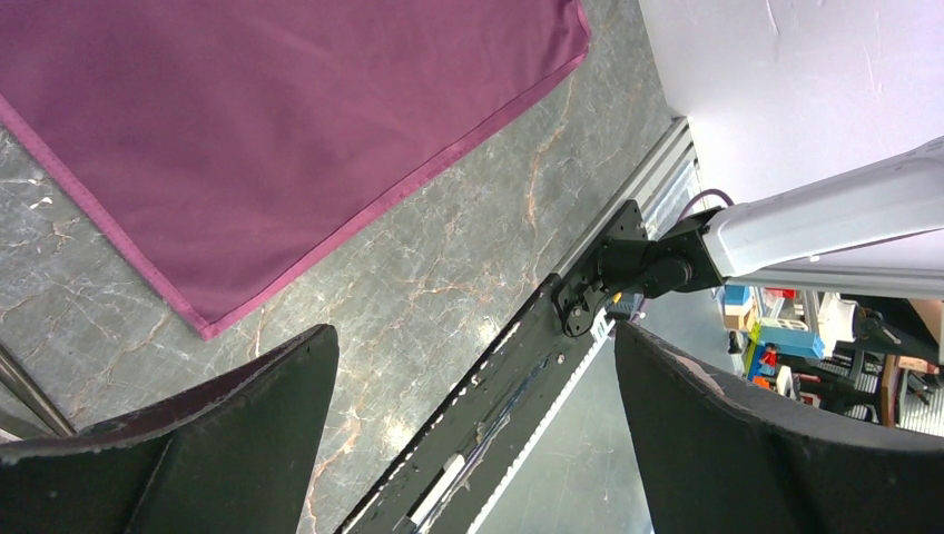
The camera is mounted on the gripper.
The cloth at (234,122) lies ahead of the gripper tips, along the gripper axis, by 0.181 m.
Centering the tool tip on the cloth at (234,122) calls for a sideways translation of 0.151 m left.
